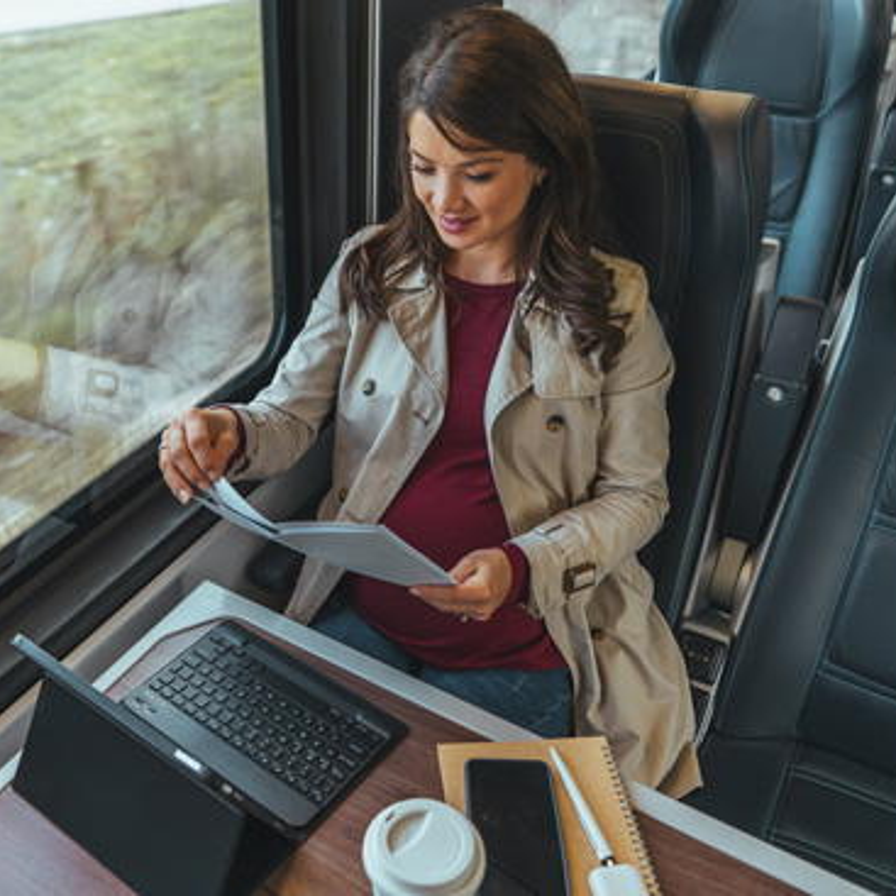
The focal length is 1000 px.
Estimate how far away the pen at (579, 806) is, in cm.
91.4
